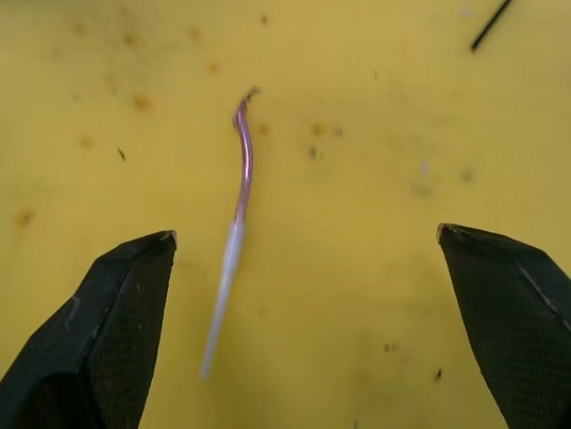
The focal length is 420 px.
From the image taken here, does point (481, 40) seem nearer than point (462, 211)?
No

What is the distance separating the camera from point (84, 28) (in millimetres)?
156

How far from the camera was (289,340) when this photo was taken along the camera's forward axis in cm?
11.5

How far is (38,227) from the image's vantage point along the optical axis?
0.404 ft

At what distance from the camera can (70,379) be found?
0.056 metres

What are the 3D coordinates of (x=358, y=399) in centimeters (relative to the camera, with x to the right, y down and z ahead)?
(1.9, 4.8, 11.0)

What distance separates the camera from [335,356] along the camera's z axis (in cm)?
11.4

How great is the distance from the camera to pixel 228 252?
0.123 metres

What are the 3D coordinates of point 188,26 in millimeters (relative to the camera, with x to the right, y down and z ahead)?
(-39, -75, 160)

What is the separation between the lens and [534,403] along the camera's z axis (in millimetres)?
70

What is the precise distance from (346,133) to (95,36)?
10.4cm

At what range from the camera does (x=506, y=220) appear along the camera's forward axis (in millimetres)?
134

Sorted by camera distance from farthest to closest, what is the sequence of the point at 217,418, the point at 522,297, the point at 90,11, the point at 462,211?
the point at 90,11 > the point at 462,211 > the point at 217,418 > the point at 522,297

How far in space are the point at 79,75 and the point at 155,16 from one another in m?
0.040

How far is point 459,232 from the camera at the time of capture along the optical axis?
0.099m

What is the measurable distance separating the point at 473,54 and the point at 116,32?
142mm

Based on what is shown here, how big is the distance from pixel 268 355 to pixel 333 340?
18 mm

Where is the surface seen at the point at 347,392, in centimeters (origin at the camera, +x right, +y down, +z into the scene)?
(1.6, 4.7, 11.1)

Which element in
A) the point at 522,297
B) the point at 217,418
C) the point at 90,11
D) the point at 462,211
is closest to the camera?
the point at 522,297

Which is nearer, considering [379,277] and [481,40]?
[379,277]

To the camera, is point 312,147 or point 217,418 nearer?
point 217,418

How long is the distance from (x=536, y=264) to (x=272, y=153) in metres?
0.086

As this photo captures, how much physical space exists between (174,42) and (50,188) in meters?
0.073
